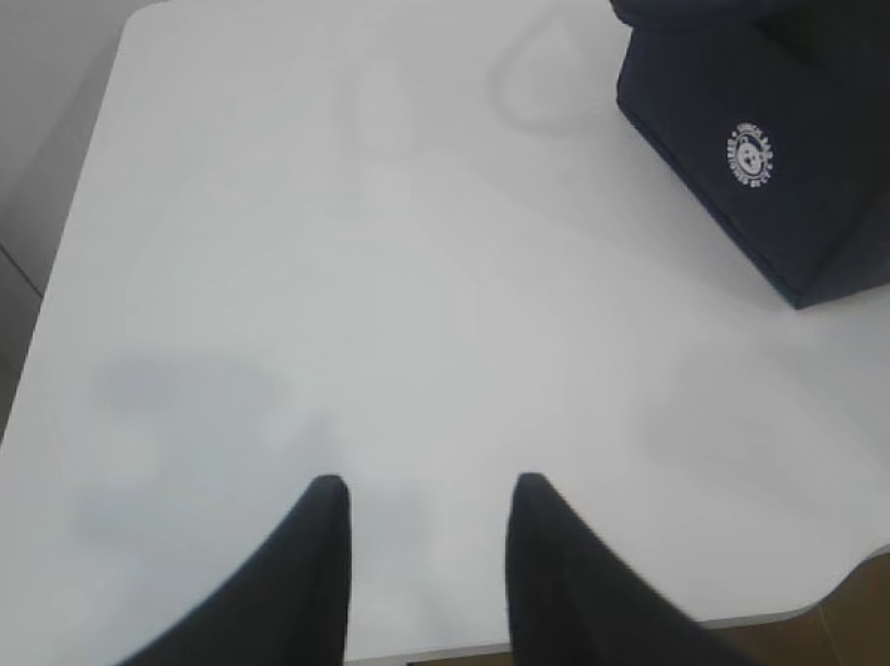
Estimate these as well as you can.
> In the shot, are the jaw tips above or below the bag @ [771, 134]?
below
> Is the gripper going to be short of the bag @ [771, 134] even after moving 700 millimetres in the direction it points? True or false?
false
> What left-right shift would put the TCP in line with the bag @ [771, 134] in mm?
179 to the right
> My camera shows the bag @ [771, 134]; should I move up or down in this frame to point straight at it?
up
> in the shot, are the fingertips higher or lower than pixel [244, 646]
higher
